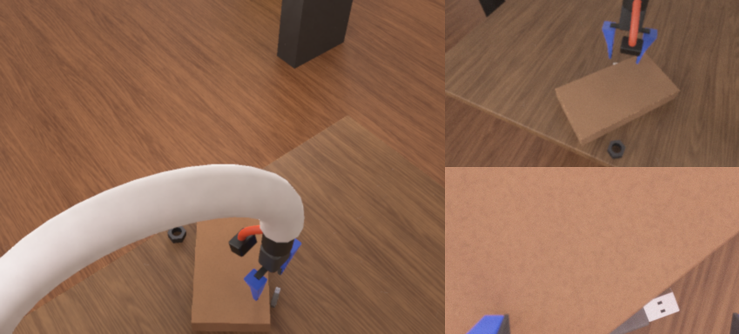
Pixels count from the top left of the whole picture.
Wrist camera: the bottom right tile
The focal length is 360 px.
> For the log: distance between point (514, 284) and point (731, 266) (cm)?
About 8.4 centimeters.
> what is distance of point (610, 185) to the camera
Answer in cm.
Its depth is about 9.0 centimeters.
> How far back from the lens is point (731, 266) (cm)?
The depth is 13.8 centimeters.
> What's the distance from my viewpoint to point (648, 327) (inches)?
Somewhere near 5.7 inches.
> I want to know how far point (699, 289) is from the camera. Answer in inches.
I'd say 5.5 inches.
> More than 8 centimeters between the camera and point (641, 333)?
yes
